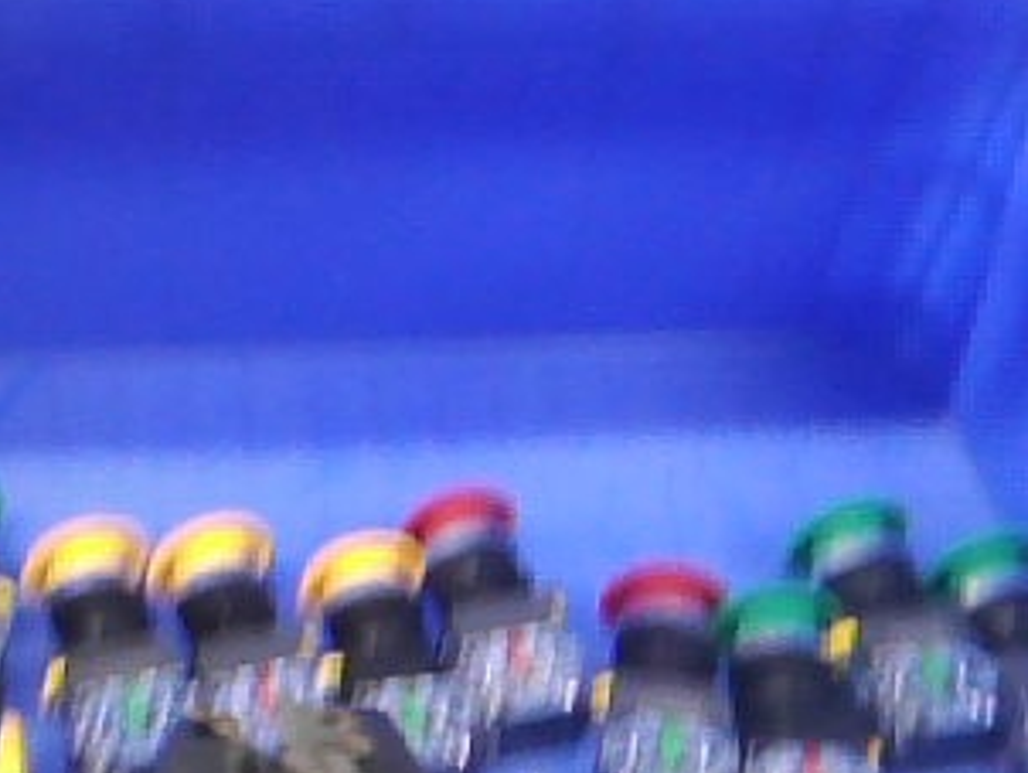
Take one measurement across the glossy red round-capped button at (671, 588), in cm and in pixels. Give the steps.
True size ≈ 3.4 cm
Endpoints: (602, 598), (720, 581)
Size in the image = √((720 - 602)² + (598 - 581)²) = 119 px
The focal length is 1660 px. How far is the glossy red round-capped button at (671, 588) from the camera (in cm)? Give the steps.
Depth = focal length × true size / size in the image = 1660 × 3.4 / 119 = 47.4 cm
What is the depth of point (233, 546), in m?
0.489
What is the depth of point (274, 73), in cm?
50.2
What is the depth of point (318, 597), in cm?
49.1
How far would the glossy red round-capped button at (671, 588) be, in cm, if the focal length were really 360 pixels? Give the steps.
Depth = focal length × true size / size in the image = 360 × 3.4 / 119 = 10.3 cm
